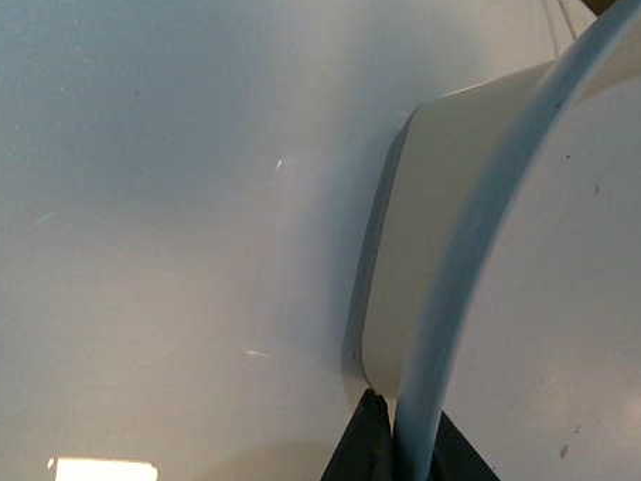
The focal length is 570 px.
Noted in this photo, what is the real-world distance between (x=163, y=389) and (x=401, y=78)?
0.301 m

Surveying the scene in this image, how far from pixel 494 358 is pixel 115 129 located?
0.291m

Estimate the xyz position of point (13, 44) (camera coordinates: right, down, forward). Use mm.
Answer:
(-165, -104, 318)

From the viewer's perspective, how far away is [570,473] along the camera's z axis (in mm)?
139

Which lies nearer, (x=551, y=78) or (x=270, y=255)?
(x=551, y=78)

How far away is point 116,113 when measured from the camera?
346 mm

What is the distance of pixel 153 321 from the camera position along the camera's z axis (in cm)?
34.7

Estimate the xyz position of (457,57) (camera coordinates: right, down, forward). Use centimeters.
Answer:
(12.0, -15.9, 50.2)

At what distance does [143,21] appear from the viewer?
0.360 metres

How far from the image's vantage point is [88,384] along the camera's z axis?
32.4 cm

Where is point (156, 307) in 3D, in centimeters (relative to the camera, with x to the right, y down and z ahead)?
(-10.1, 4.2, 34.9)

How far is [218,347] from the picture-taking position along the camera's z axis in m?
0.369

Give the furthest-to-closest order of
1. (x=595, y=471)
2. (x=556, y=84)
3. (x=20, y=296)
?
(x=20, y=296) > (x=595, y=471) > (x=556, y=84)

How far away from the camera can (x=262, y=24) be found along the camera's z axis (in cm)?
40.6

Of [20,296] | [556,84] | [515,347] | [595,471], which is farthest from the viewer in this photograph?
[20,296]

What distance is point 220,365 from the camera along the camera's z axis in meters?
0.368

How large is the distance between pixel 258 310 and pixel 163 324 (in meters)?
0.065

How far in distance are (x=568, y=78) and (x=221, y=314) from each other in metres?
0.316

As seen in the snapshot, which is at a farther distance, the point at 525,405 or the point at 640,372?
the point at 640,372

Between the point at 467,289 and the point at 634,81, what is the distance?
79 mm

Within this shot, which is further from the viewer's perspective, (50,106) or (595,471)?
(50,106)

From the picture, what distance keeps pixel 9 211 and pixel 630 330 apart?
0.301 metres

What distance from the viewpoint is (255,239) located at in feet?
1.276
